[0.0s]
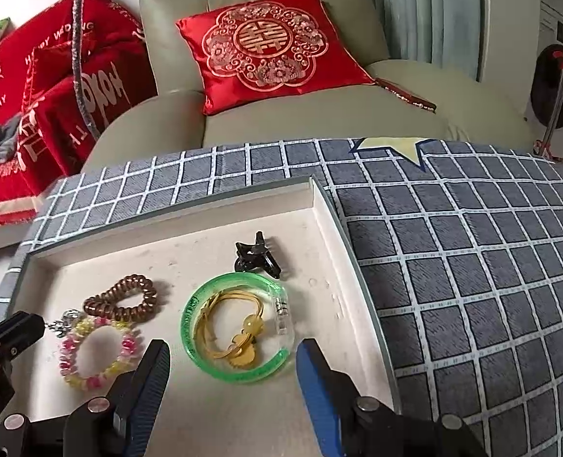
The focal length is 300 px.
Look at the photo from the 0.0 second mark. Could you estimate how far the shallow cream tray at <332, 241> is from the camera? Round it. 22 cm
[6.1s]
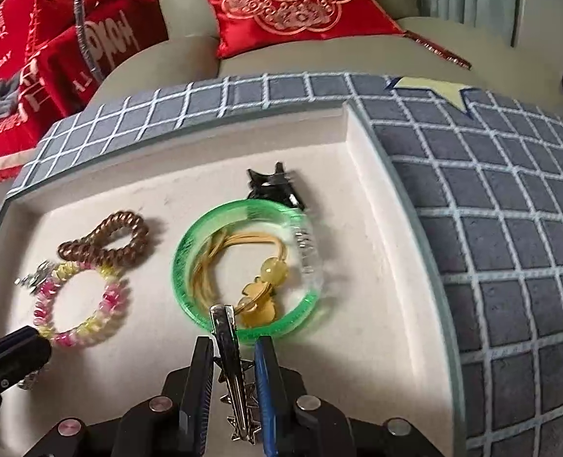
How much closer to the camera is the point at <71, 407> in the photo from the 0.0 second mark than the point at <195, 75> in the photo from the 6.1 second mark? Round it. 34 cm
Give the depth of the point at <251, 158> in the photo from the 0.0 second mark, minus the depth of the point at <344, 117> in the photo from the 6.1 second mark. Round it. 14 cm
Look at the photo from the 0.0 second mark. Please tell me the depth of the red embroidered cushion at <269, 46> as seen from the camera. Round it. 64 cm
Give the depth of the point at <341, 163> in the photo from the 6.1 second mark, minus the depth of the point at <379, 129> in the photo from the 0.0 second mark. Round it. -31 cm
